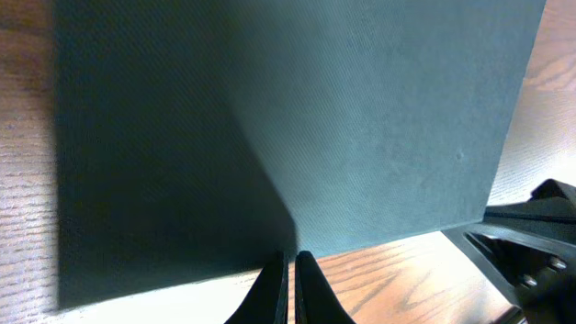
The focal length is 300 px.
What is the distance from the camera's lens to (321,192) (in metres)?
0.113

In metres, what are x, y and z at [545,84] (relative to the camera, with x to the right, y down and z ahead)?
(0.337, -0.101, 0.384)

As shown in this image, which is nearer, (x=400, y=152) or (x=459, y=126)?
(x=400, y=152)

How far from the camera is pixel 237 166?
9.7 centimetres

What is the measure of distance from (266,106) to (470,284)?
0.443m

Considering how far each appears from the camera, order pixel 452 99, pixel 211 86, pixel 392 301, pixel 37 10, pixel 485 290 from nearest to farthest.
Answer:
pixel 211 86, pixel 37 10, pixel 452 99, pixel 392 301, pixel 485 290

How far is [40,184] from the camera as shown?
0.124 metres

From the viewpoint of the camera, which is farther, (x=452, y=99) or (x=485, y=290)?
(x=485, y=290)

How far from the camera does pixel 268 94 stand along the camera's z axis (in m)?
0.095

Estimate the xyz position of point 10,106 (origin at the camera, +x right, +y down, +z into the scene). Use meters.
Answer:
(-0.105, -0.021, 0.113)

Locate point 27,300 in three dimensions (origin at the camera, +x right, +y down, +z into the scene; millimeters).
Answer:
(-115, 61, 131)

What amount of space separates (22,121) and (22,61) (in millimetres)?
23

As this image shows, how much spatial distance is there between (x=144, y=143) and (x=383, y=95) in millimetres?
88

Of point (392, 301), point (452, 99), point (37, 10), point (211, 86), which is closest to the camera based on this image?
point (211, 86)

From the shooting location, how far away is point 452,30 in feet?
0.426

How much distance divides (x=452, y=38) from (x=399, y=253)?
0.706ft

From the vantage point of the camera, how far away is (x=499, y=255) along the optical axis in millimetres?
203

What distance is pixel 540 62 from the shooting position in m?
0.360

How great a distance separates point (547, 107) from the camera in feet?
1.333

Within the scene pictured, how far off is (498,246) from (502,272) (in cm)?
2.1

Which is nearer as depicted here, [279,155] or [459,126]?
[279,155]

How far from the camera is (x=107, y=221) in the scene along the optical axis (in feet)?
0.305

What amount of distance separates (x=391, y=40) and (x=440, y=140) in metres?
0.061
